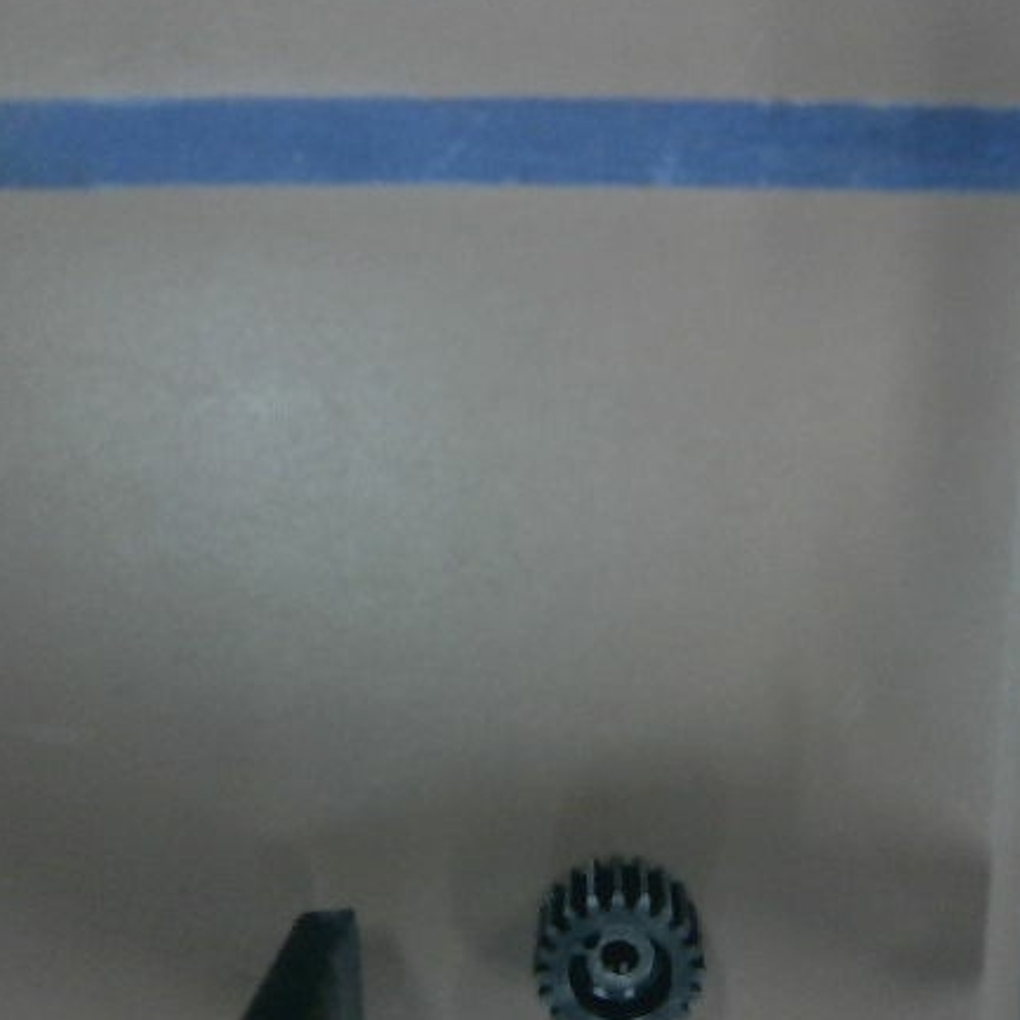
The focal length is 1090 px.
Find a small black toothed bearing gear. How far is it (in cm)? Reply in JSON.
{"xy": [618, 936], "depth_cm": 14.3}
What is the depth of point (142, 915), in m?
0.14
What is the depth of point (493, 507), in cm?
13.7
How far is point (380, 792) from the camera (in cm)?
14.3
